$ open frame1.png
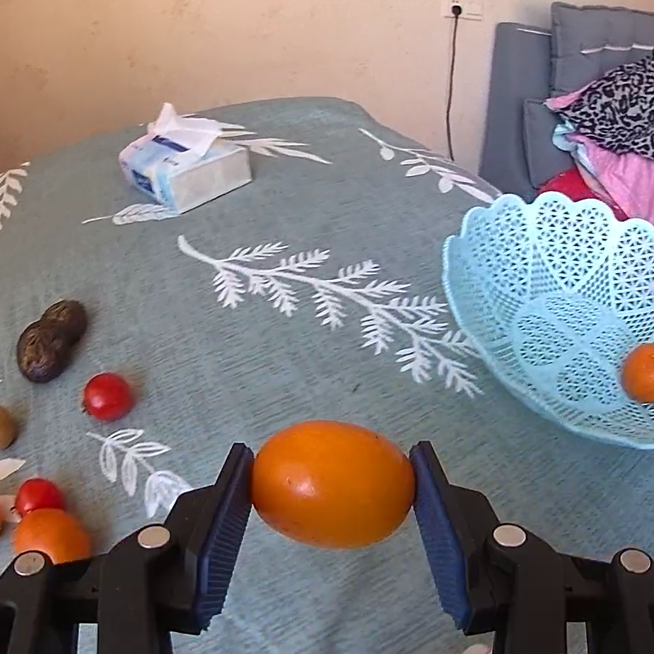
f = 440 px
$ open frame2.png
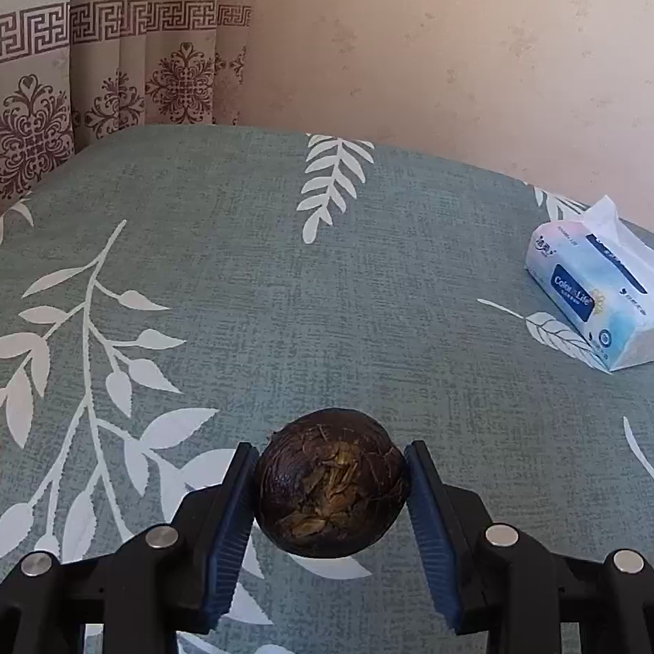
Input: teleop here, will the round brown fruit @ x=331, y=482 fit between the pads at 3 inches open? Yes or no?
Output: yes
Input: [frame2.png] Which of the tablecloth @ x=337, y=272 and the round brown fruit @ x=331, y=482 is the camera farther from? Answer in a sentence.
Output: Of the tablecloth @ x=337, y=272 and the round brown fruit @ x=331, y=482, the one farther from the camera is the tablecloth.
